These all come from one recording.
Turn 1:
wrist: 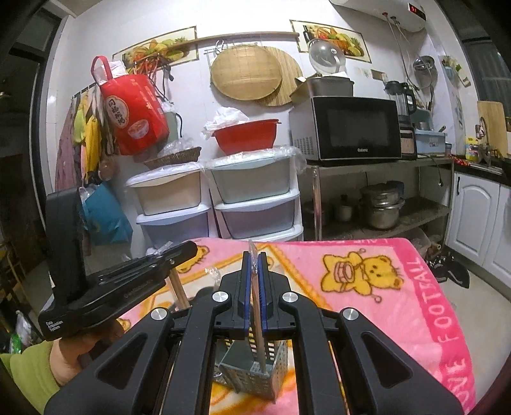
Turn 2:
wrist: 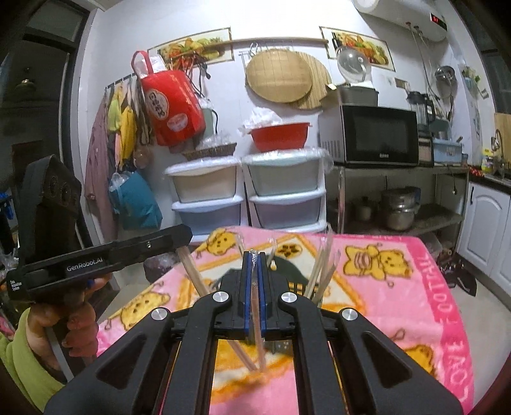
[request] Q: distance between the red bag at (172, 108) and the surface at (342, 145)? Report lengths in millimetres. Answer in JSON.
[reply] {"estimate_mm": 807}
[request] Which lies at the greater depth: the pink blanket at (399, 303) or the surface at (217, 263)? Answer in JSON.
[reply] {"estimate": "surface at (217, 263)"}
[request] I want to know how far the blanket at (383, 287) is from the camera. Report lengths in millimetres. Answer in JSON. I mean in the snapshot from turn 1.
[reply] {"estimate_mm": 349}
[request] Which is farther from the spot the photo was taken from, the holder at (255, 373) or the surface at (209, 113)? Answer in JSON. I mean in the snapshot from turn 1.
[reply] {"estimate": "surface at (209, 113)"}
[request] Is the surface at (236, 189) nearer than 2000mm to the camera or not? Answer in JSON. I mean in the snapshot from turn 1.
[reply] {"estimate": true}
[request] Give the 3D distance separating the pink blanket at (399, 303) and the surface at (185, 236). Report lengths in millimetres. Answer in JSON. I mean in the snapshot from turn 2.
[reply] {"estimate_mm": 446}
